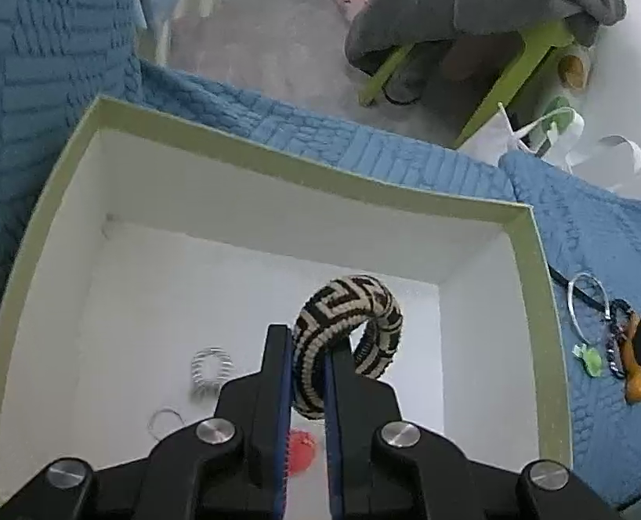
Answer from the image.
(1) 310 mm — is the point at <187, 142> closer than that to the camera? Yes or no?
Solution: Yes.
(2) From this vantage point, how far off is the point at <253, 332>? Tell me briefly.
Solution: The range from the camera to the point at <253, 332> is 28.4 cm.
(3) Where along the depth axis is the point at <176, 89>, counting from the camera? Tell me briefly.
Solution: Seen from the camera, the point at <176, 89> lies at a depth of 34.0 cm.
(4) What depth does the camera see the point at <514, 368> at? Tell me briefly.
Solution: The point at <514, 368> appears at a camera distance of 24.5 cm.
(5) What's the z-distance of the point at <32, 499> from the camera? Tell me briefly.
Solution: The distance between the lens and the point at <32, 499> is 6.0 cm.
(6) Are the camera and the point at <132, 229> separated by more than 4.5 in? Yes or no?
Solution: Yes.
